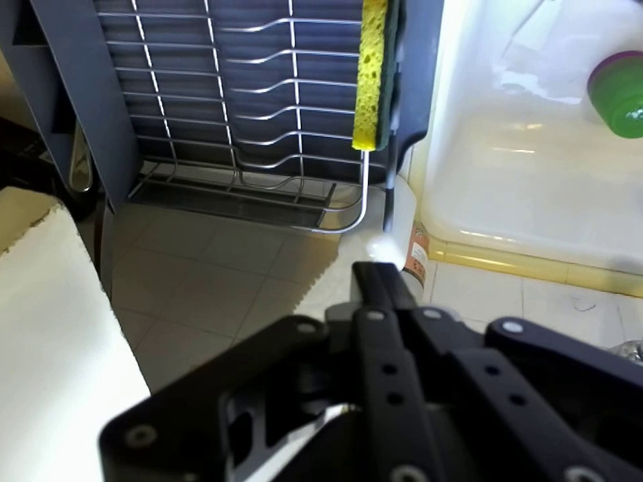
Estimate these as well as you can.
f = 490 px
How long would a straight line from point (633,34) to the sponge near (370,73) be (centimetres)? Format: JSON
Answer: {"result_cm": 44.2}
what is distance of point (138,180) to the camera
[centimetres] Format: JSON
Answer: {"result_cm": 62.0}
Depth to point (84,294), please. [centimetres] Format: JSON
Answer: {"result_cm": 31.5}
